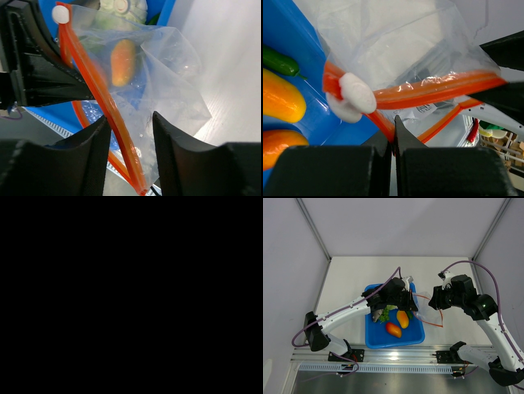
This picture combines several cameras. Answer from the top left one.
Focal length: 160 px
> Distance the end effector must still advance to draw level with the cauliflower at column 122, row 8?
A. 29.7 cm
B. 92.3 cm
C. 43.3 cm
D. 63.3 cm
A
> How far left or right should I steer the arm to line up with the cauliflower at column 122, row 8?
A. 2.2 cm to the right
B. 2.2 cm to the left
B
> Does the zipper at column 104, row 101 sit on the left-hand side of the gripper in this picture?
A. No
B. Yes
B
